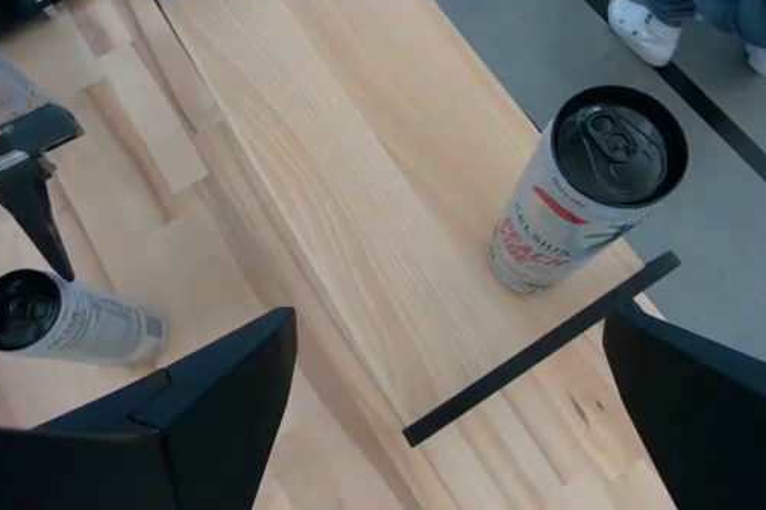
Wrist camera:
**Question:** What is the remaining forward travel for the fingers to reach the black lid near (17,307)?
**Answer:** I'd say 19.0 cm.

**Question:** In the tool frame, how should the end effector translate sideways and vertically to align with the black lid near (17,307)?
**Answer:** You'd move 26.8 cm left and 9.9 cm down.

